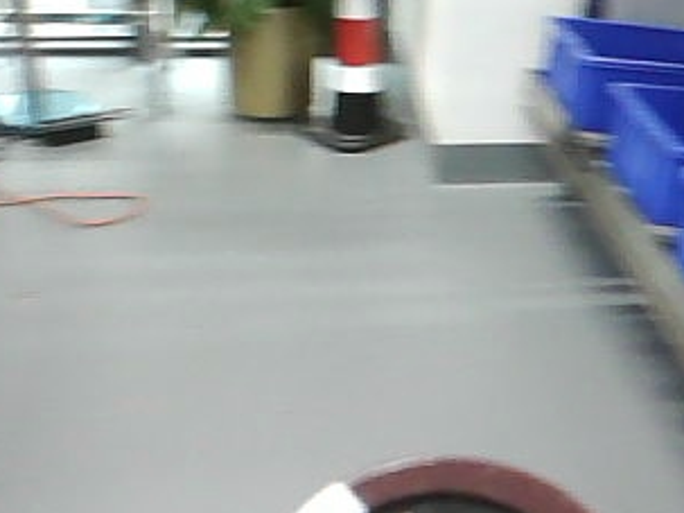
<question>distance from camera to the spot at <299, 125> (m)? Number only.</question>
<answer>3.27</answer>
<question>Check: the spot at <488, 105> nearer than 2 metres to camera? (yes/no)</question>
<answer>no</answer>
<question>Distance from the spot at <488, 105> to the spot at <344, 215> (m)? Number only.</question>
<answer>0.46</answer>
